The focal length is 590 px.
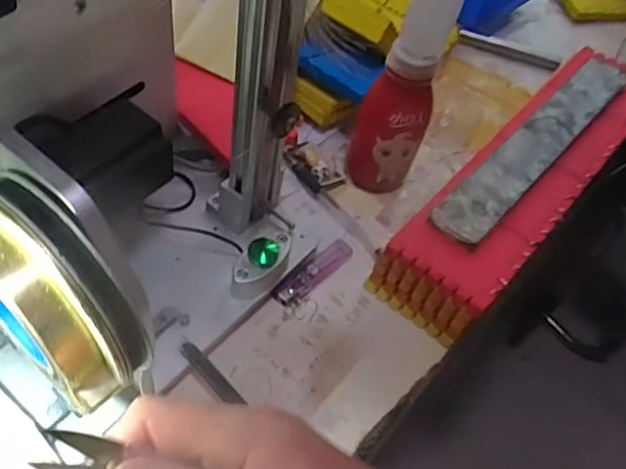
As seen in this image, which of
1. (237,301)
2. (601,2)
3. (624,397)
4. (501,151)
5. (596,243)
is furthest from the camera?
(624,397)

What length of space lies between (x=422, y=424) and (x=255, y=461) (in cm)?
144.3

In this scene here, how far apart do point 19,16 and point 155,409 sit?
22.2 cm

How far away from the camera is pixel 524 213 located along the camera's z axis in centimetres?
49.6

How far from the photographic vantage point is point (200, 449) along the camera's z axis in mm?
232

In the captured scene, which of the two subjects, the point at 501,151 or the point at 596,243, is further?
the point at 596,243

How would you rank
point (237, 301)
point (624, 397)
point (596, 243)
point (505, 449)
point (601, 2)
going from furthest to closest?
point (505, 449)
point (624, 397)
point (596, 243)
point (601, 2)
point (237, 301)

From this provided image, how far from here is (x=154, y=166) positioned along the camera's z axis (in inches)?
16.44

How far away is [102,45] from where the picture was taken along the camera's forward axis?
1.259 feet

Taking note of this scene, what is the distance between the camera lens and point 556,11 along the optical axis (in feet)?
2.523

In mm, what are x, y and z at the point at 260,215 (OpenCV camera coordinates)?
(-47, -15, 491)

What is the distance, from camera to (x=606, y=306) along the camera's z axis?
123.1 cm

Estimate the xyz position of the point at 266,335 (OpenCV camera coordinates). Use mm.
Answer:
(-38, 79, 454)

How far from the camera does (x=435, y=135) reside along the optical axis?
626 millimetres

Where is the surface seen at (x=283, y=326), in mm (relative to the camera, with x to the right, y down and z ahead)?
(-25, 73, 460)

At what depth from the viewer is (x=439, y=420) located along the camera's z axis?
1564 mm

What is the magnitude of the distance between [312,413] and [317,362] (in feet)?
0.138

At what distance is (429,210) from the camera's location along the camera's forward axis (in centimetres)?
47.1

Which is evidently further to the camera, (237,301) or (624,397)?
(624,397)

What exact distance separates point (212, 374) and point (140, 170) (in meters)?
0.156

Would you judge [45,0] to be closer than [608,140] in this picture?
Yes

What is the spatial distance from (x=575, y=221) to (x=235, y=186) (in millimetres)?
935
